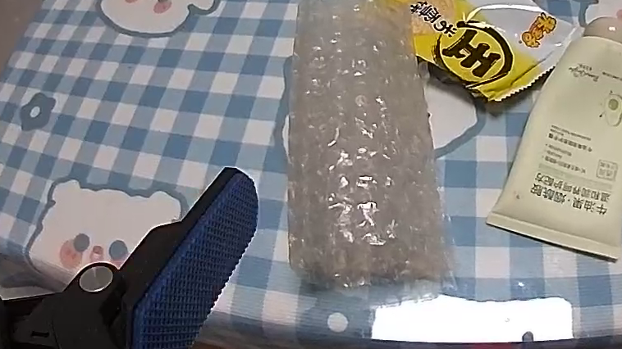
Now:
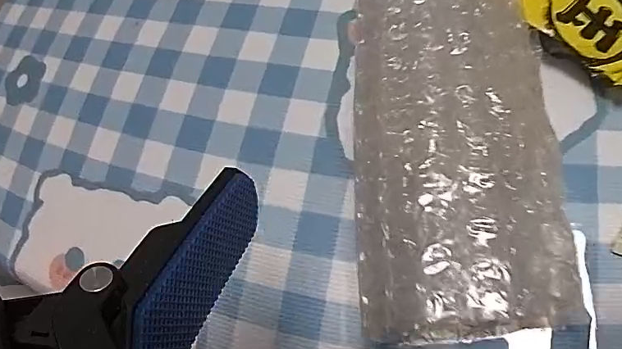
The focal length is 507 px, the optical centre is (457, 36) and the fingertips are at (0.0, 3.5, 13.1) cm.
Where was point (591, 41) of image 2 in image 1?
[469, 68]
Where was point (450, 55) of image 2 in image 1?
[353, 77]
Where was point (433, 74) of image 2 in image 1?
[341, 90]
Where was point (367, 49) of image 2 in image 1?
[298, 77]
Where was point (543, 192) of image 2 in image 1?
[420, 179]
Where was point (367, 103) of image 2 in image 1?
[297, 113]
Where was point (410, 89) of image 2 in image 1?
[325, 101]
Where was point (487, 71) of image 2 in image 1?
[380, 89]
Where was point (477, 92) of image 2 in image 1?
[372, 104]
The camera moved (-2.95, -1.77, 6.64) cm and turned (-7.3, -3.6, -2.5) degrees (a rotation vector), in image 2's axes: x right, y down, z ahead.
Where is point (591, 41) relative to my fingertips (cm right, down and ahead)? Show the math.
Same point in image 1: (469, 68)
Lens distortion: small
Without the rotation = (469, 68) rotated by (7.3, 3.6, 2.5) degrees = (501, 5)
Disparity in x = 501 - 591 = -90 px
Pixels from centre = 501 - 457 = 44 px
Depth = (focal length * move right - pixels from centre * move ahead) / disparity = (507 * (-2.95) - 44 * 6.64) / (-90) = (-1495.65 - 292.16) / (-90) = -1787.81 / (-90) = 19.9 cm
Right of the camera = (x - centre x) * depth / focal length = (591 - 457) * 19.9 / 507 = 5.3 cm
Down from the camera = (y - centre y) * depth / focal length = (41 - 36) * 19.9 / 507 = 0.2 cm
Offset = (right, down, depth) - fingertips = (5.3, 0.2, 19.9) - (0.0, 3.5, 13.1) = (5.3, -3.3, 6.8) cm
Between the fingers? no
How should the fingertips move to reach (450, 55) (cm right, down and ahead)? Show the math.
Same point in image 1: (353, 77)
Lens distortion: small
Without the rotation = (353, 77) rotated by (7.3, 3.6, 2.5) degrees = (386, 8)
Disparity in x = 386 - 450 = -64 px
Pixels from centre = 386 - 457 = -71 px
Depth = (focal length * move right - pixels from centre * move ahead) / disparity = (507 * (-2.95) - (-71) * 6.64) / (-64) = (-1495.65 - (-471.44)) / (-64) = -1024.21 / (-64) = 16.0 cm
Right of the camera = (x - centre x) * depth / focal length = (450 - 457) * 16.0 / 507 = -0.2 cm
Down from the camera = (y - centre y) * depth / focal length = (55 - 36) * 16.0 / 507 = 0.6 cm
Offset = (right, down, depth) - fingertips = (-0.2, 0.6, 16.0) - (0.0, 3.5, 13.1) = (-0.2, -2.9, 2.9) cm
Between the fingers? no
